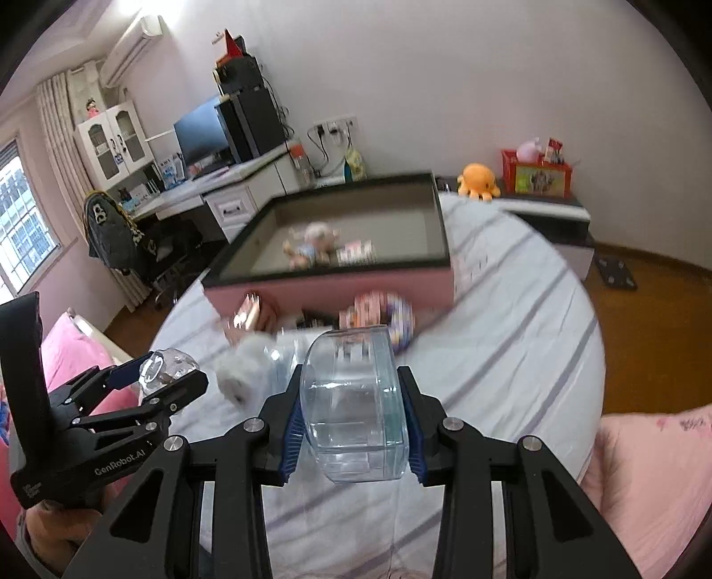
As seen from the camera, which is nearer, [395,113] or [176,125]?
[395,113]

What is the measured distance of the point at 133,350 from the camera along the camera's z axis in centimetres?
151.7

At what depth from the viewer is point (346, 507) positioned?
0.477ft

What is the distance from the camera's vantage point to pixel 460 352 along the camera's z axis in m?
0.213

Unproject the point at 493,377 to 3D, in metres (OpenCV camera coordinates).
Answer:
(0.110, 0.056, 0.187)

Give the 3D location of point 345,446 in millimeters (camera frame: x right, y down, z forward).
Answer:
(-2, 51, 90)

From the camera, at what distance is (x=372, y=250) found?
29.8 centimetres

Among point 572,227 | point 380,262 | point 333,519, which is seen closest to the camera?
point 333,519

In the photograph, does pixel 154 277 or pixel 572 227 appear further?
pixel 154 277

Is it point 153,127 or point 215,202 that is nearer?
point 215,202

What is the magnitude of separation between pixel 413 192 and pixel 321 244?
0.180 meters

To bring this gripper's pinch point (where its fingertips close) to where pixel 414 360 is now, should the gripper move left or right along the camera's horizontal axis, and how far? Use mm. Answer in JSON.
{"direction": "right", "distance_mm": 51}

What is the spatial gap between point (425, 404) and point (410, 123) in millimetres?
1433

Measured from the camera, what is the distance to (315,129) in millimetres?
1286

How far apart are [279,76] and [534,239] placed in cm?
155.2

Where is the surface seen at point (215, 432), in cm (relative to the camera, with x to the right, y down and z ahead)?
(-12.2, 11.4, 20.5)

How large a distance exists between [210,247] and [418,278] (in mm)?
2465

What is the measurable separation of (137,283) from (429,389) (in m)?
2.614

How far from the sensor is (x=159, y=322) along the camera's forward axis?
1683 millimetres

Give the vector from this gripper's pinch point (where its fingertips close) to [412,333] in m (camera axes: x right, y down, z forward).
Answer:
(0.052, -0.012, 0.101)

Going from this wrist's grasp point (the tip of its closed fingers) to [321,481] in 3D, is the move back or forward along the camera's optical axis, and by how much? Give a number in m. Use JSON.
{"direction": "forward", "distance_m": 0.033}

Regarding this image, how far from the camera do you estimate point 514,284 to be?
9.70 inches

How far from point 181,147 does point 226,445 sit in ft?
6.810

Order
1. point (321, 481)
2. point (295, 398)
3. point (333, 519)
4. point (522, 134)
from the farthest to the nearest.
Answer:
point (522, 134) → point (321, 481) → point (333, 519) → point (295, 398)

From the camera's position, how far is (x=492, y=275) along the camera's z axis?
265mm

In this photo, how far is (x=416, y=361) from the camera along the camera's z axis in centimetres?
21.8

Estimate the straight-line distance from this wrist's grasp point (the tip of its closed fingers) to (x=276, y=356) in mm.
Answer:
78
